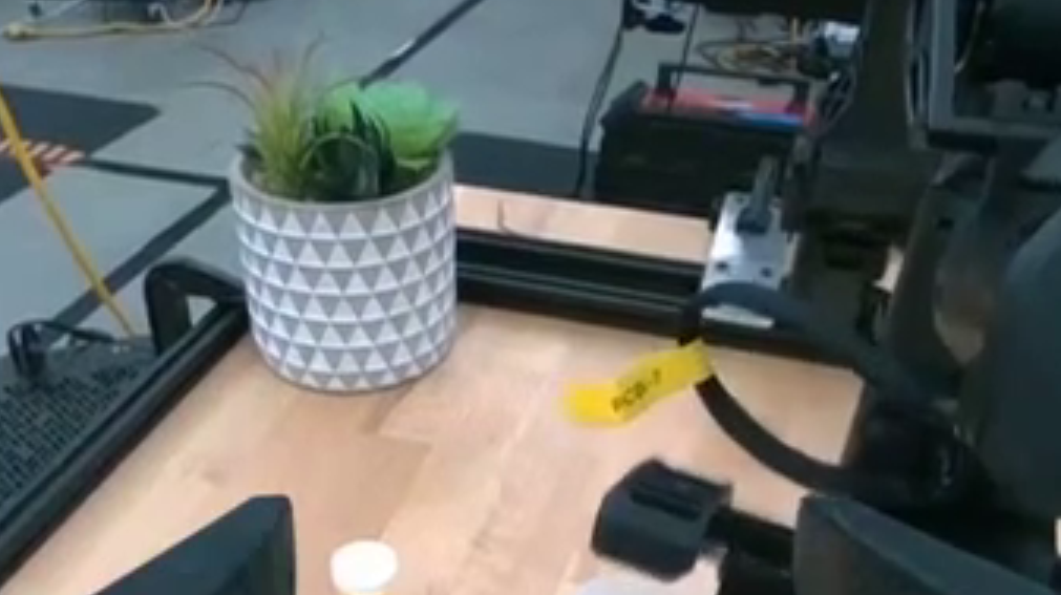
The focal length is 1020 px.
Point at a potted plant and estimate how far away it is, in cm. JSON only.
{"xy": [341, 168], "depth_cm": 55.1}
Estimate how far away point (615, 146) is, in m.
2.119
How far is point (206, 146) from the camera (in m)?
3.102
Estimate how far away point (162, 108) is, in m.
3.377
